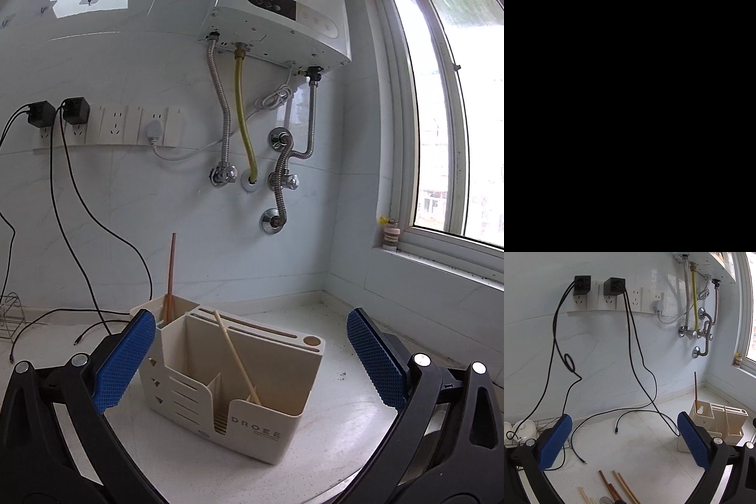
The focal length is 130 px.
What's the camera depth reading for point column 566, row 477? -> 25.7 cm.
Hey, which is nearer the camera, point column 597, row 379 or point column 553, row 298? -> Point column 553, row 298.
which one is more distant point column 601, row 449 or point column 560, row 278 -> Point column 601, row 449.
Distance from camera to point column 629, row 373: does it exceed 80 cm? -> Nope.
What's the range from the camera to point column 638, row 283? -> 33.9 cm.
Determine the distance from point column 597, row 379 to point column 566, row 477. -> 33.7 cm.
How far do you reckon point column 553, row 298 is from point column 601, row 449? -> 47.7 cm.
